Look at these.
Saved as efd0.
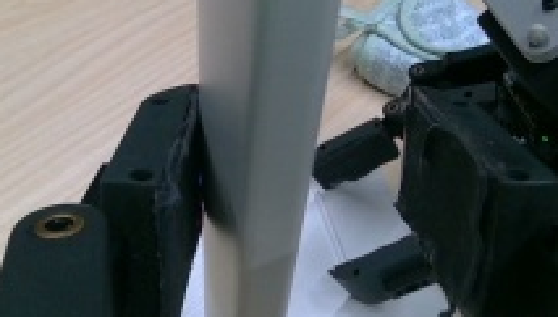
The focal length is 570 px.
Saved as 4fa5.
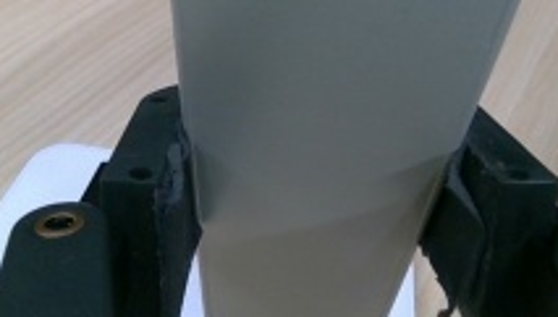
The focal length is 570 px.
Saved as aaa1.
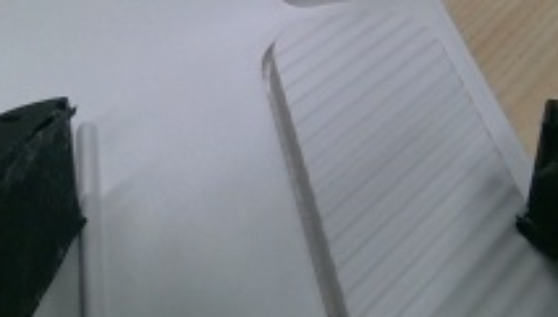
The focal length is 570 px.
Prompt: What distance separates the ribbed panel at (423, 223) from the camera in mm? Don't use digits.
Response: one hundred ten millimetres

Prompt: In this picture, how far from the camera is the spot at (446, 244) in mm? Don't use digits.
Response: one hundred nine millimetres

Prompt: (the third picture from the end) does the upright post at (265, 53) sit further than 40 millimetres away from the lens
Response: yes

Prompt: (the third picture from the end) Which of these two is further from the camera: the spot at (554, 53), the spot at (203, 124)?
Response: the spot at (554, 53)

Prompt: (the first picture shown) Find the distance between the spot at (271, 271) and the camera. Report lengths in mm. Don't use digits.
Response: ninety-five millimetres

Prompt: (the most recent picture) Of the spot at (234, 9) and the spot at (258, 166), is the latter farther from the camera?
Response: no

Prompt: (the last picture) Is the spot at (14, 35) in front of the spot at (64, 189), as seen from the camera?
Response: no

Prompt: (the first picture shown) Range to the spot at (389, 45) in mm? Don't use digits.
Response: three hundred fifty-two millimetres

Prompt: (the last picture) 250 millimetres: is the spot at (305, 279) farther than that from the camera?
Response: no

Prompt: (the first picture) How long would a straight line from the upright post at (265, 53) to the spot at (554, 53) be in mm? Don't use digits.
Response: one hundred thirty-five millimetres

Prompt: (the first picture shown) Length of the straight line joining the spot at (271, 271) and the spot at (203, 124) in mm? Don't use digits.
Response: twenty-six millimetres

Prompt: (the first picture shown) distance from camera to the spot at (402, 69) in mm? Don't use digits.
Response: three hundred forty-six millimetres

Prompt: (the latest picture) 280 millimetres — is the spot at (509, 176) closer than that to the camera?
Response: yes

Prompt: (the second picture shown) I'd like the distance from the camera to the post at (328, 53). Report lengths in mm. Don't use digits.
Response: seventy-two millimetres

